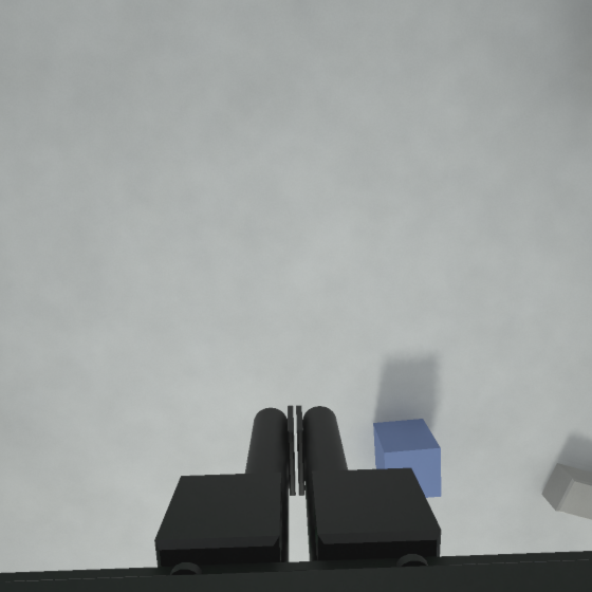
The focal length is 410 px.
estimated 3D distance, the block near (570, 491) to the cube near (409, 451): 12.9cm.
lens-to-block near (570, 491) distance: 28.7cm.
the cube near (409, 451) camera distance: 26.0cm.
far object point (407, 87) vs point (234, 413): Point (234, 413).
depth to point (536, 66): 24.3cm.
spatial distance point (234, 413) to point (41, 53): 25.6cm.
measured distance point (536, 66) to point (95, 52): 26.2cm.
